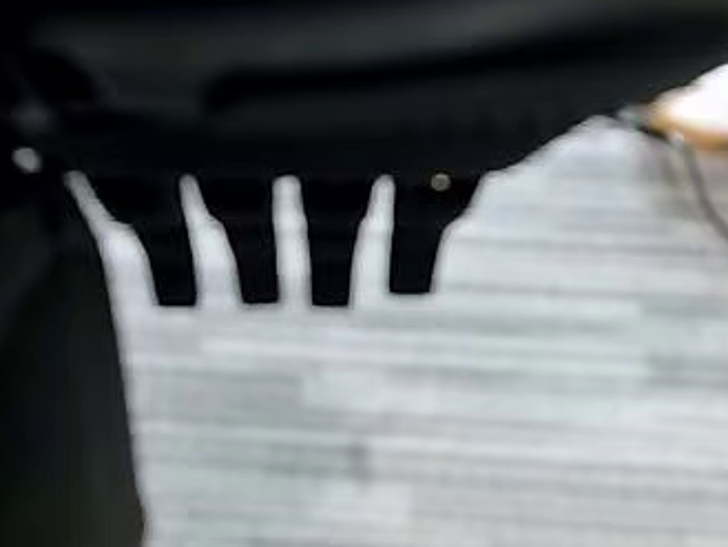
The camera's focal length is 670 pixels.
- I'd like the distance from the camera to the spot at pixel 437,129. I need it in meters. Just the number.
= 0.062
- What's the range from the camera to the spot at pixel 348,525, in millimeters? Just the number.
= 581
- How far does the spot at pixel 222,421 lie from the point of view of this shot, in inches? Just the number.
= 24.5
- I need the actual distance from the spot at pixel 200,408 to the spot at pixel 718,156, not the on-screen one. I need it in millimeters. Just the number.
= 627
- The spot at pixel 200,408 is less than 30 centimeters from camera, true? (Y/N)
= N
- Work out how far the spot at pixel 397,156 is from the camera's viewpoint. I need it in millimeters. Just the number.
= 64
